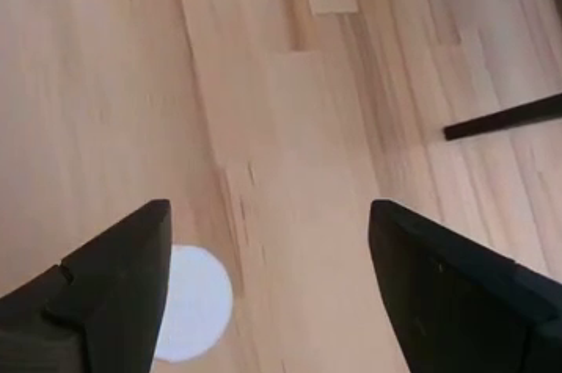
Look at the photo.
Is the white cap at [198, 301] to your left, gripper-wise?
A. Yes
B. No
A

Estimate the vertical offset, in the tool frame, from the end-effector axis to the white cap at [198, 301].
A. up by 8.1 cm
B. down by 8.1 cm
B

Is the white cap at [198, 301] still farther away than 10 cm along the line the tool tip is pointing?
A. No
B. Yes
A

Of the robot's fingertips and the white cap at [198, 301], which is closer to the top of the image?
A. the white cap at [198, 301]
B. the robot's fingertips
B

